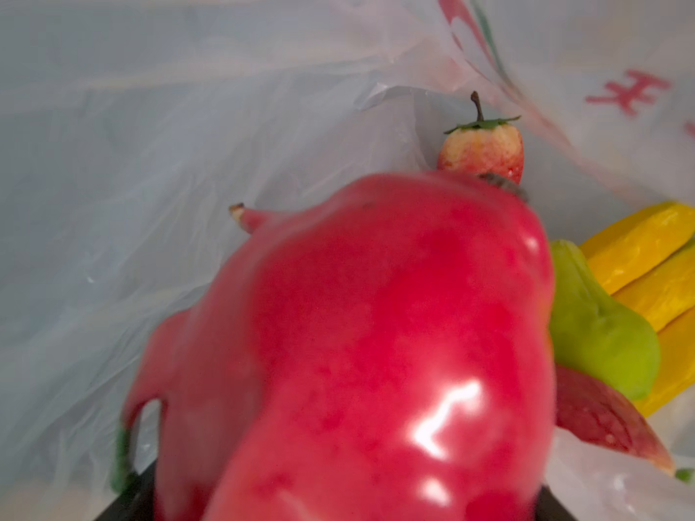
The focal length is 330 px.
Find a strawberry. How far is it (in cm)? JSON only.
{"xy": [483, 153], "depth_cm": 22.2}
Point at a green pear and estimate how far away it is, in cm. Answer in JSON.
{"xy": [598, 337], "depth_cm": 16.4}
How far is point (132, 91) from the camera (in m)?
0.257
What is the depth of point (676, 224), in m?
0.199
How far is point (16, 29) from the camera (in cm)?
25.7
